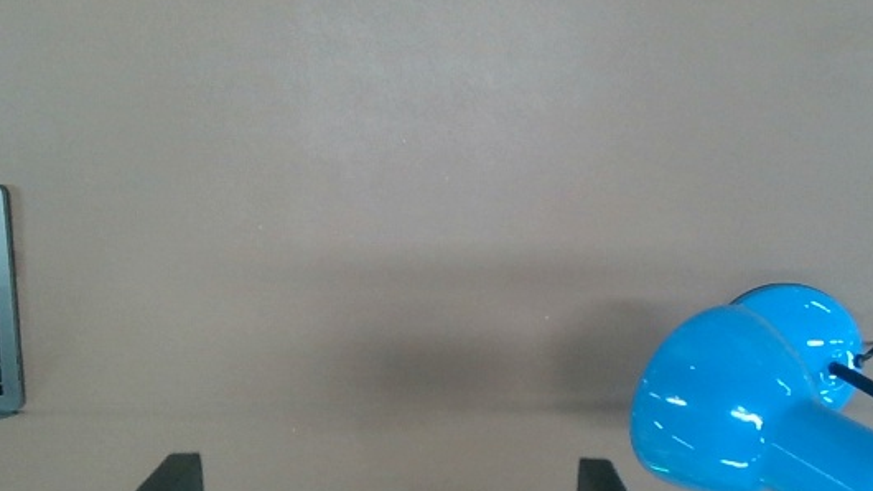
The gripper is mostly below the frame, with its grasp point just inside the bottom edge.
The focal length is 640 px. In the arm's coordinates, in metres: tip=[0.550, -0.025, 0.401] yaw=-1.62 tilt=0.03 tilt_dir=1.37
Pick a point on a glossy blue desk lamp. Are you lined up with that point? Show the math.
Glossy blue desk lamp: pixel (779, 412)
Going straight down, the gripper lands at: (436, 255)
Offset right in the picture ≈ 0.187 m
Offset up in the picture ≈ -0.054 m
Picture right, in the arm's axes = (cos(yaw), sin(yaw)) = (cos(-1.62), sin(-1.62)) = (-0.049, -0.999)
Picture up, in the arm's axes = (-sin(yaw), cos(yaw)) = (0.999, -0.049)
Move = offset right * picture right + offset up * picture up = 0.187 * (-0.049, -0.999) + (-0.054) * (0.999, -0.049) = (-0.063, -0.184) m
Goal = tip + move = (0.550, -0.025) + (-0.063, -0.184) = (0.487, -0.209) m
Distance to move = sqrt((-0.063)^2 + (-0.184)^2) = 0.194 m
Lined up (within 0.02 m)? 0.194 >= 0.02, so no
